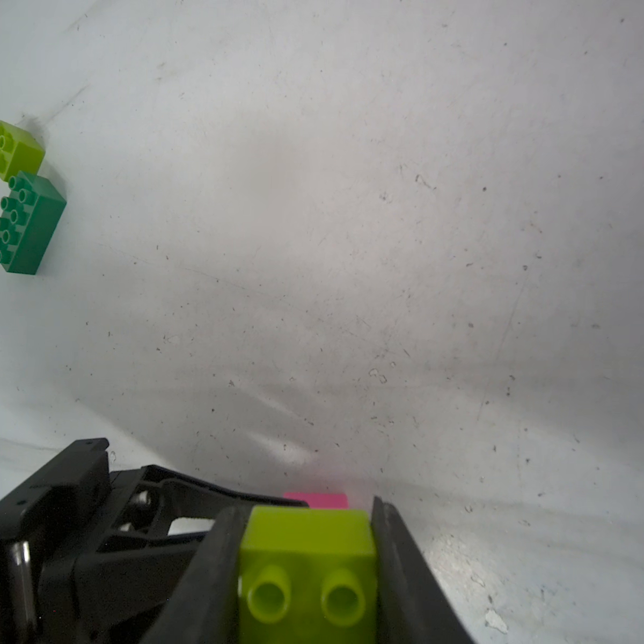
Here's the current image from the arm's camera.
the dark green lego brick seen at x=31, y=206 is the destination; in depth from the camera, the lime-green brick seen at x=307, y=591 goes farther
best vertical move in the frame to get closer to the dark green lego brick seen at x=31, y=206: up
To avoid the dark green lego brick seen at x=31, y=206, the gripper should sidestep right.
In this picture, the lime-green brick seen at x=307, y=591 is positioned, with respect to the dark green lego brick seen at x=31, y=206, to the right.
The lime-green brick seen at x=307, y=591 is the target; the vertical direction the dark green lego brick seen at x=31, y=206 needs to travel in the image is down.
